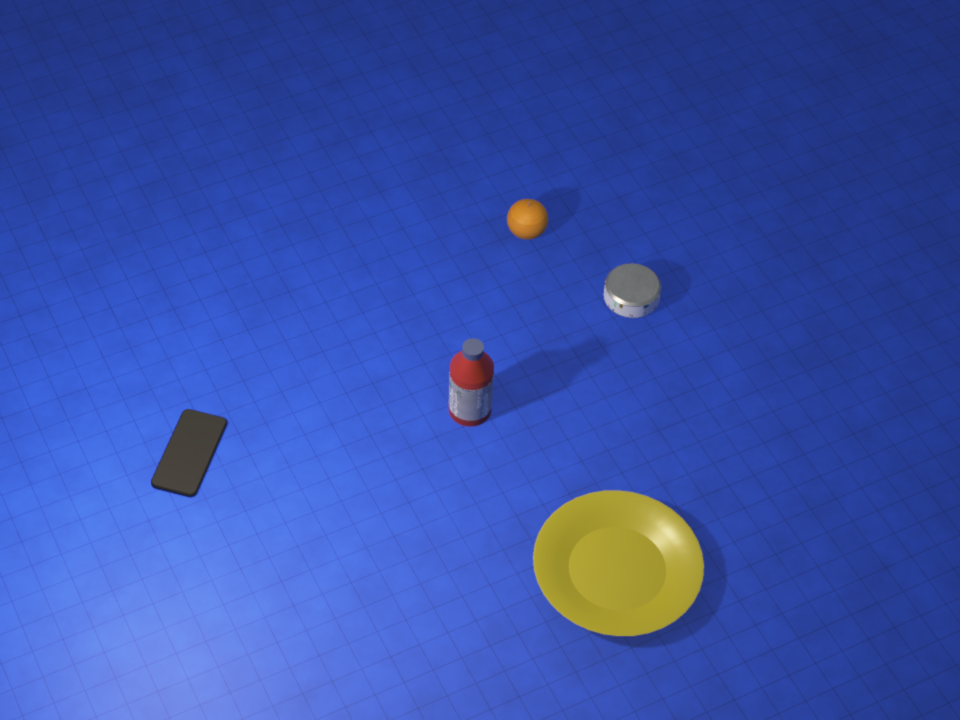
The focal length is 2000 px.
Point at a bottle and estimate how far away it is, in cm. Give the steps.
Location: (471, 384)
Opposite edges: (449, 381), (492, 383)
Span in pixels = sqrt((492 - 449)^2 + (383 - 381)^2) = 43 px
Real span ≈ 6.1 cm
Depth = focal length * real span / span in pixels = 2000 * 6.1 / 43 = 283.7 cm
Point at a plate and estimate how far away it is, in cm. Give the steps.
Location: (618, 563)
Opposite edges: (533, 563), (703, 563)
Span in pixels = 703 - 533 = 170 px
Real span ≈ 23.3 cm
Depth = focal length * real span / span in pixels = 2000 * 23.3 / 170 = 274.1 cm
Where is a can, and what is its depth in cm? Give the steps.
Location: (632, 290)
Opposite edges: (604, 290), (660, 290)
Span in pixels = 660 - 604 = 56 px
Real span ≈ 8.4 cm
Depth = focal length * real span / span in pixels = 2000 * 8.4 / 56 = 300.0 cm
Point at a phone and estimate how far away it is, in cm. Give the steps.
Location: (189, 453)
Opposite edges: (168, 443), (210, 462)
Span in pixels = sqrt((210 - 168)^2 + (462 - 443)^2) = 46 px
Real span ≈ 6.7 cm
Depth = focal length * real span / span in pixels = 2000 * 6.7 / 46 = 291.3 cm
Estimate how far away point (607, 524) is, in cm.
278.7
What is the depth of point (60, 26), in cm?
336.6
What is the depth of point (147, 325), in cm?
298.2
